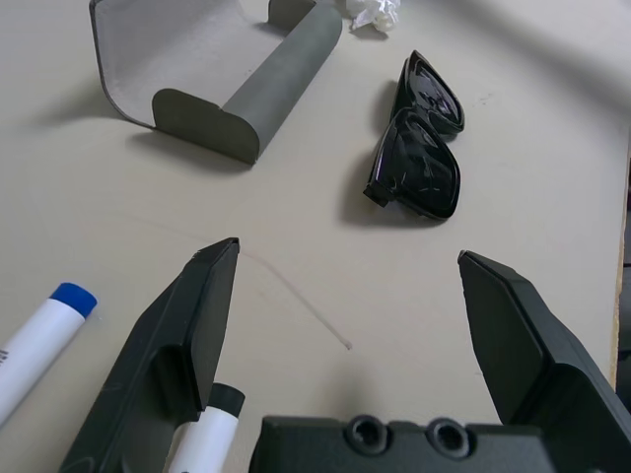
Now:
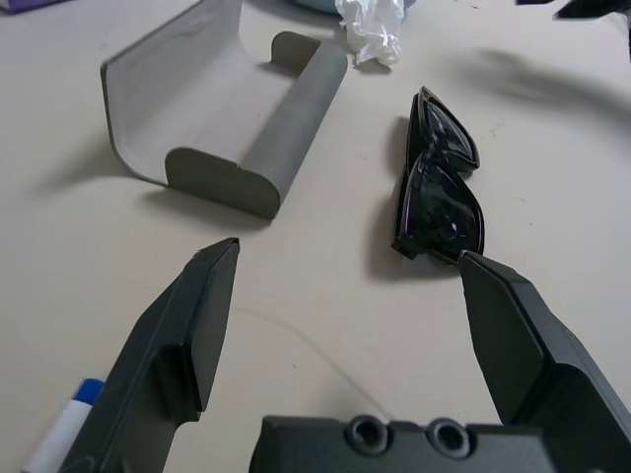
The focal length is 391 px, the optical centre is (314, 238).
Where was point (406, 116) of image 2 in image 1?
[396, 80]
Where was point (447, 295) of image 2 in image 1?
[417, 244]
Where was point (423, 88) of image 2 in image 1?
[414, 51]
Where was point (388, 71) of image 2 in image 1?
[385, 37]
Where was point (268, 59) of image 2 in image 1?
[265, 19]
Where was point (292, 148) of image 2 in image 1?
[276, 97]
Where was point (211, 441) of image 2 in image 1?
hidden
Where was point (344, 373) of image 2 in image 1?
[308, 304]
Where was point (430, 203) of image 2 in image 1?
[406, 156]
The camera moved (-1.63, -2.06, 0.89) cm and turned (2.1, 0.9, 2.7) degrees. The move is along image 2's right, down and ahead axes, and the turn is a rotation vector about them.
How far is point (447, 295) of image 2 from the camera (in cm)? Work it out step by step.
Same point in image 1: (417, 244)
Lens distortion: small
Without the rotation = (417, 244) rotated by (-2.1, -0.9, -2.7) degrees = (411, 254)
Parallax in y = 254 - 295 = -41 px
Pixels from centre = 254 - 238 = 16 px
Depth = (focal length · move down - pixels from centre · move ahead) / parallax = (391 · (-2.06) - 16 · 0.89) / (-41) = (-805.46 - 14.24) / (-41) = -819.7 / (-41) = 20.0 cm
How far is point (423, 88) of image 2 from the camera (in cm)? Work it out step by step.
Same point in image 1: (414, 51)
Lens distortion: small
Without the rotation = (414, 51) rotated by (-2.1, -0.9, -2.7) degrees = (397, 65)
Parallax in x = 397 - 423 = -26 px
Pixels from centre = 397 - 314 = 83 px
Depth = (focal length · move right - pixels from centre · move ahead) / parallax = (391 · (-1.63) - 83 · 0.89) / (-26) = (-637.33 - 73.87) / (-26) = -711.2 / (-26) = 27.4 cm
